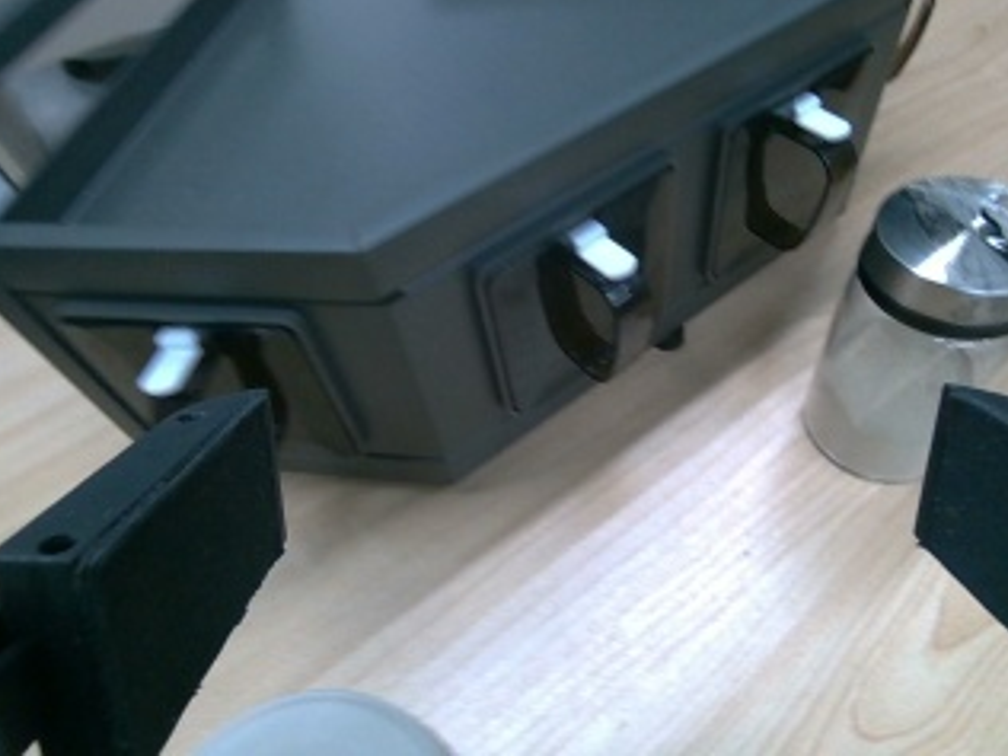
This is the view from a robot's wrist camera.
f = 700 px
### Tell me the actual length of the jar. (Unit: inches)
4.3 inches

### Can I get the width of the jar? (Unit: inches)
2.0 inches

